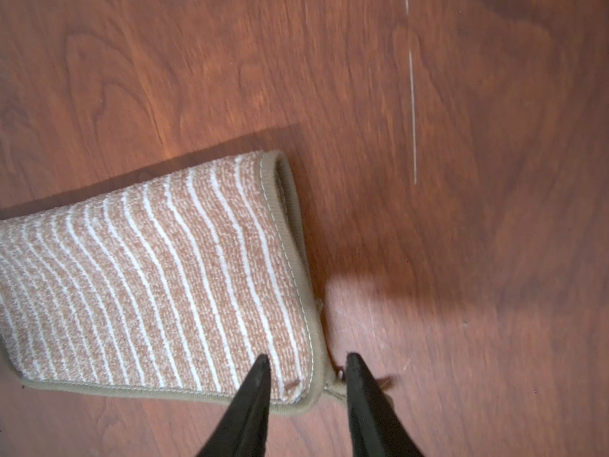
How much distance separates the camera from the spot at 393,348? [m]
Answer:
0.122 m
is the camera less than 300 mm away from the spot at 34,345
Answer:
yes
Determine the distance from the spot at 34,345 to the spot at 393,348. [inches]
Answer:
10.1 in
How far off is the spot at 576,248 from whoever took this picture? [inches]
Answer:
3.6 in
